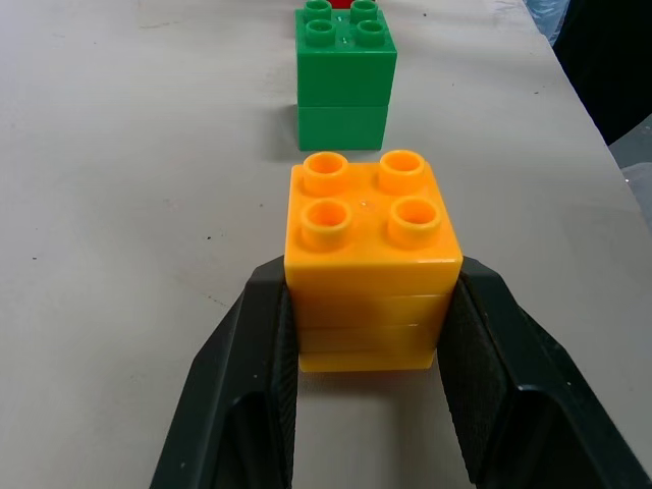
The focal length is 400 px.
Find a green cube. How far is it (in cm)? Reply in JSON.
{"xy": [344, 46], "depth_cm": 12.2}
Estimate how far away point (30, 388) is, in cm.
9.0
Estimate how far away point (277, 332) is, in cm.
6.7
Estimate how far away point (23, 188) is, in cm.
12.9
